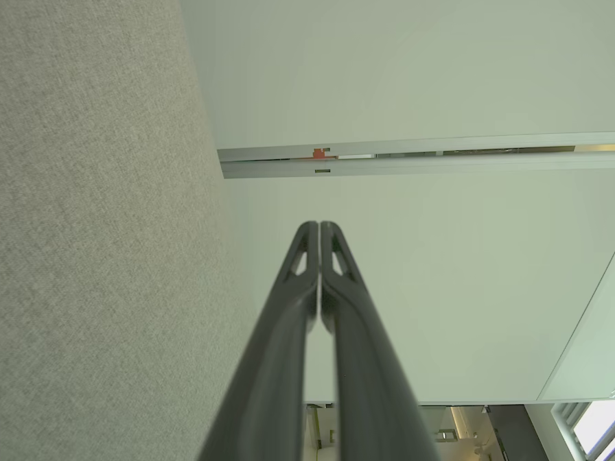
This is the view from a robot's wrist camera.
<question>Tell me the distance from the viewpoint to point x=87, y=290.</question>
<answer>19.2 cm</answer>
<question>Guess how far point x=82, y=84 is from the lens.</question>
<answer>18.5 cm</answer>
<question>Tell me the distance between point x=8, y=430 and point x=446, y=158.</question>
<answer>75.5 cm</answer>
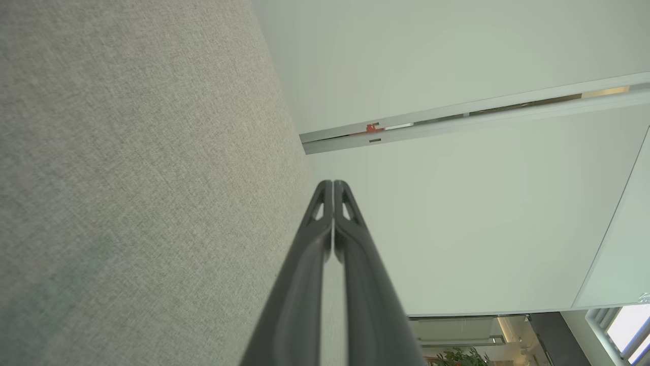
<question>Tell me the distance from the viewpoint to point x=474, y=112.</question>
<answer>66.8 cm</answer>
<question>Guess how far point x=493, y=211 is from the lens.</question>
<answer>81.0 cm</answer>
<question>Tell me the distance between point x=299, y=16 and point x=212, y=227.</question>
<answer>59.1 cm</answer>
